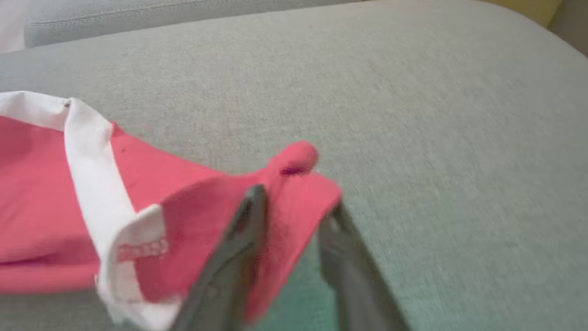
distance camera to the spot at pixel x=60, y=121 ... 17.2 centimeters
distance camera to the spot at pixel x=440, y=16 ... 34.8 centimeters
distance camera to the spot at pixel x=55, y=72 ... 28.2 centimeters
distance camera to the spot at pixel x=177, y=106 ... 23.8 centimeters
distance camera to the spot at pixel x=188, y=18 ... 49.2 centimeters
distance camera to the spot at pixel x=127, y=27 ... 48.8 centimeters
the spot at pixel x=408, y=48 z distance from camera ... 29.2 centimeters
